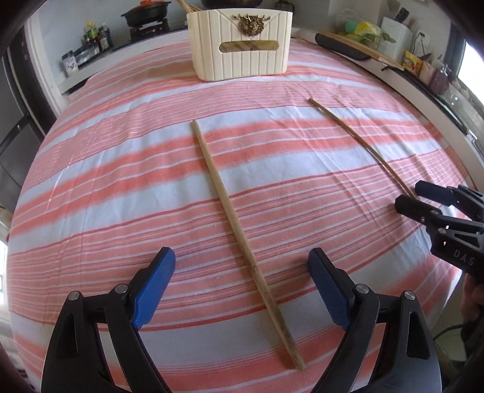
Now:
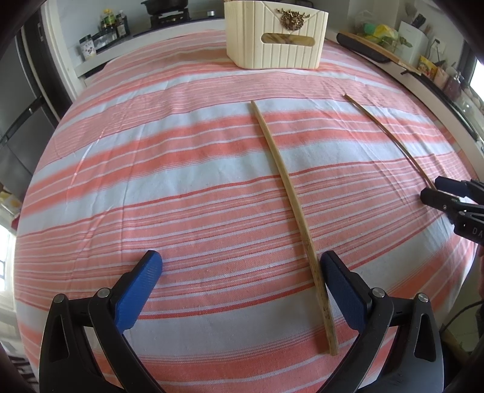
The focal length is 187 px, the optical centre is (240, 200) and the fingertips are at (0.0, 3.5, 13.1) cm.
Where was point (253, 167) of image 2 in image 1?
[188, 192]
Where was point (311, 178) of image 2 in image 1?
[247, 201]
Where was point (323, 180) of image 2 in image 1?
[261, 202]
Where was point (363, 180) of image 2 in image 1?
[314, 197]
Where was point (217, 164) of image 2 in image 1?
[155, 191]
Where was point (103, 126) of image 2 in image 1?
[73, 152]
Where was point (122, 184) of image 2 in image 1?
[83, 211]
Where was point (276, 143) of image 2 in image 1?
[216, 164]
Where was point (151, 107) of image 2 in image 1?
[112, 131]
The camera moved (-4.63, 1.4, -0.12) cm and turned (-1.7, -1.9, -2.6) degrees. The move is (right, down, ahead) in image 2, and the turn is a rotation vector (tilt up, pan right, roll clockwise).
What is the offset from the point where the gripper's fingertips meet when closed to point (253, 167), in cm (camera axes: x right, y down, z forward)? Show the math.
In image 1: (188, 192)
Lens distortion: small
Without the rotation = (188, 192) rotated by (1.7, 1.9, 2.6) degrees = (195, 184)
Shift in x = 195 - 253 = -58 px
Pixels from centre = 195 - 240 = -45 px
Depth = (focal length * move right - pixels from centre * move ahead) / shift = (187 * (-4.63) - (-45) * (-0.12)) / (-58) = (-865.81 - 5.4) / (-58) = -871.21 / (-58) = 15.0 cm
Right of the camera = (x - centre x) * depth / focal length = (253 - 240) * 15.0 / 187 = 1.0 cm
Down from the camera = (y - centre y) * depth / focal length = (167 - 200) * 15.0 / 187 = -2.6 cm
From the fingertips = (right, down, depth) - fingertips = (1.0, -2.6, 15.0) - (0.0, 3.5, 13.1) = (1.0, -6.1, 1.9) cm
If I closed now, would that point be between the fingertips? no
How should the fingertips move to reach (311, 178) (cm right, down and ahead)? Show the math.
In image 1: (247, 201)
Lens distortion: small
Without the rotation = (247, 201) rotated by (1.7, 1.9, 2.6) degrees = (253, 196)
Shift in x = 253 - 311 = -58 px
Pixels from centre = 253 - 240 = 13 px
Depth = (focal length * move right - pixels from centre * move ahead) / shift = (187 * (-4.63) - 13 * (-0.12)) / (-58) = (-865.81 - (-1.56)) / (-58) = -864.25 / (-58) = 14.9 cm
Right of the camera ~ 5.9 cm
Down from the camera ~ -1.8 cm
From the fingertips = (right, down, depth) - fingertips = (5.9, -1.8, 14.9) - (0.0, 3.5, 13.1) = (5.9, -5.3, 1.8) cm
If I closed now, would that point be between the fingertips? no
